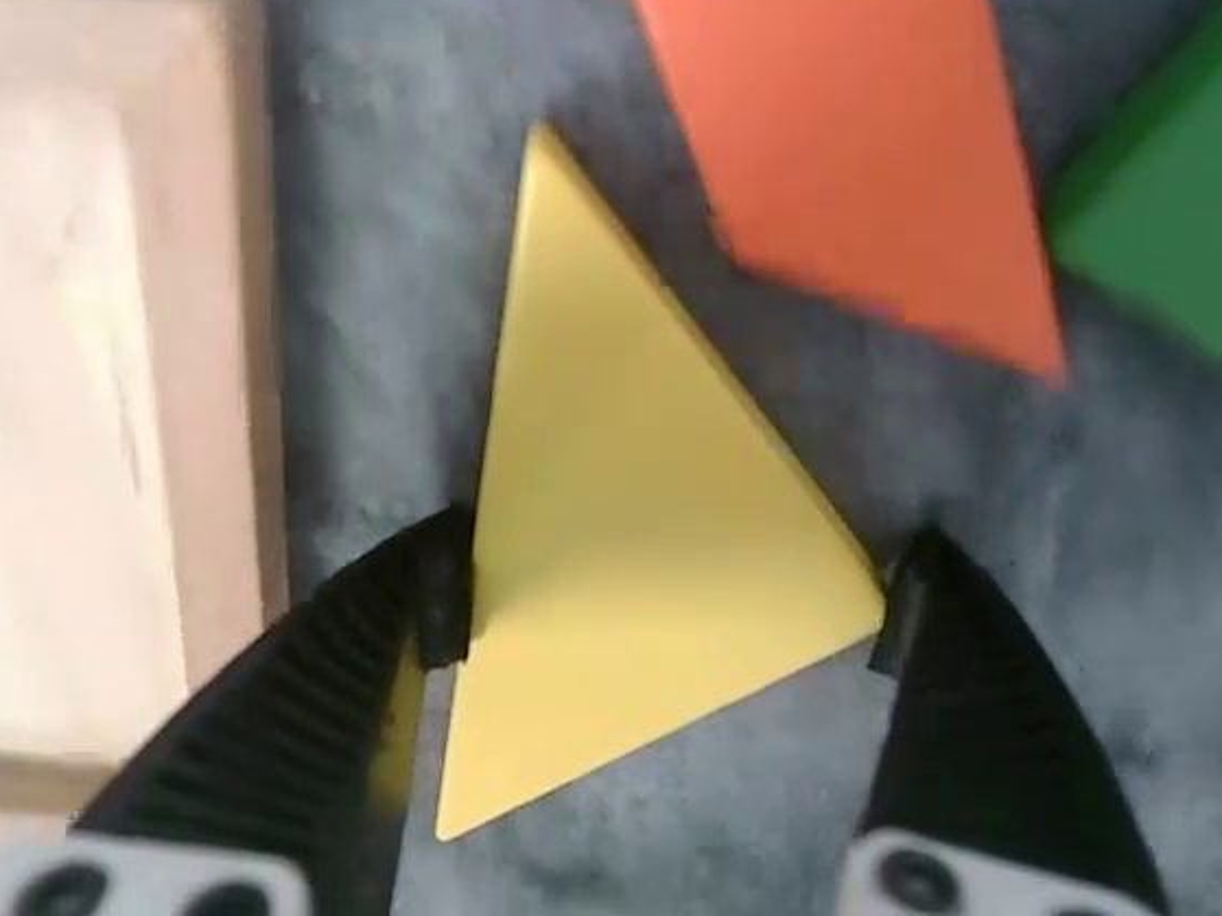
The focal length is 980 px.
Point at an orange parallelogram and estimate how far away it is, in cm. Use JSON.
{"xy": [840, 86], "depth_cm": 8.0}
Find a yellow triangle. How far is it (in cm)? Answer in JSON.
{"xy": [632, 525], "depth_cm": 11.0}
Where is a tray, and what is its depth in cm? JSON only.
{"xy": [217, 304], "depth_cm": 9.5}
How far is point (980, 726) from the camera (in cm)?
8.9
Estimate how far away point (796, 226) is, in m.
0.086
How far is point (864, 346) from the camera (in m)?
0.101
